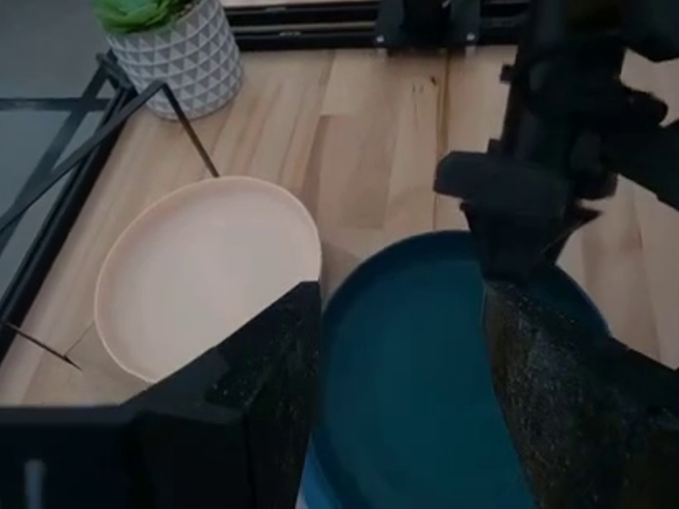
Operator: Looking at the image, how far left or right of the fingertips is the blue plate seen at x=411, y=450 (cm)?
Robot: About 2.0 cm right, I think.
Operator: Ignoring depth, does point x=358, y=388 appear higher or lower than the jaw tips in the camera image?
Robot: In the camera image, point x=358, y=388 appears lower than the jaw tips.
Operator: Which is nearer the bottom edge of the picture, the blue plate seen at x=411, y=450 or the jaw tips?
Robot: The blue plate seen at x=411, y=450 is nearer the bottom of the picture than the jaw tips.
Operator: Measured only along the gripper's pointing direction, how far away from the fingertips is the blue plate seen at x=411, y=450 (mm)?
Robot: 165 mm more.
